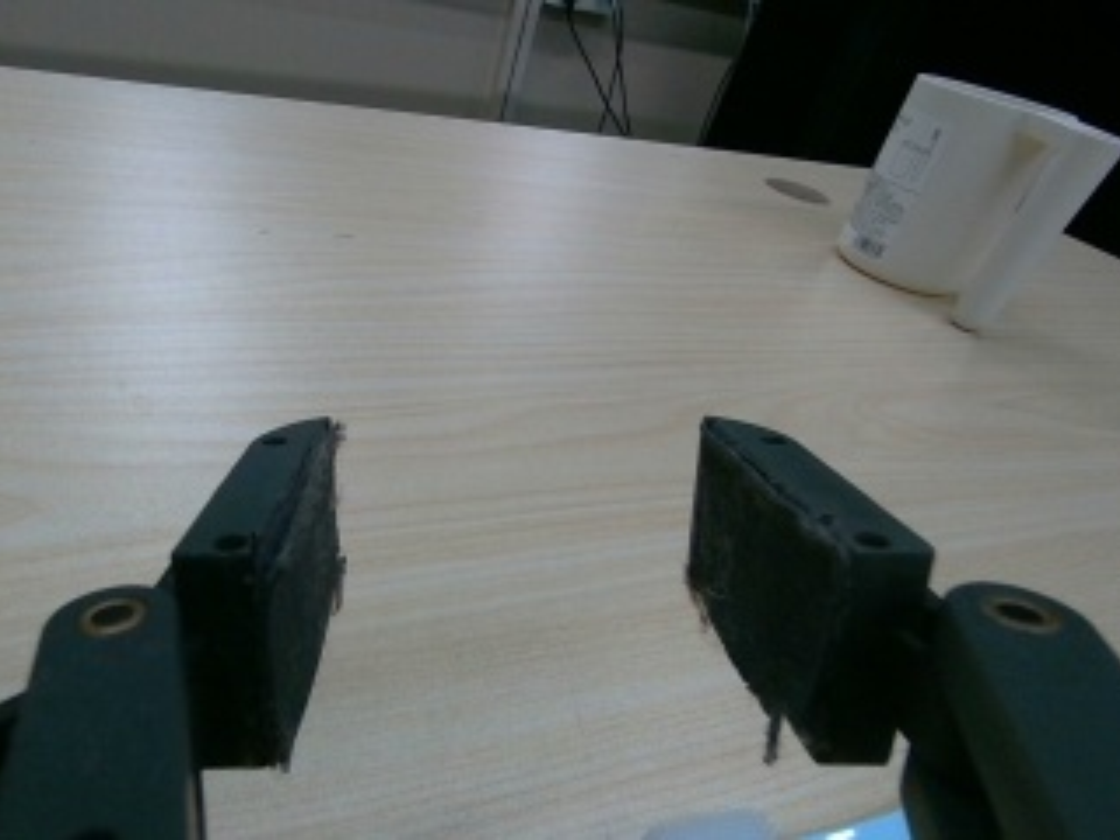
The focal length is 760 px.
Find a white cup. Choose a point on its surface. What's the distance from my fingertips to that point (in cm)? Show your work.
Where the fingertips would meet: at (523, 470), depth ≈ 11.4 cm
White cup: at (992, 166), depth ≈ 36.1 cm
Forward = object depth − fingertip depth = 36.1 − 11.4 = 24.7 cm
Right of the fingertips ≈ 24.6 cm
Down from the fingertips ≈ -13.0 cm
Total distance = √(forward² + right² + down²) = √(24.7² + 24.6² + (-13.0)²) = 37.2 cm
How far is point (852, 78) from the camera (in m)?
1.243
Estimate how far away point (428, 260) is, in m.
0.317
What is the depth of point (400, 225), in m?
0.341
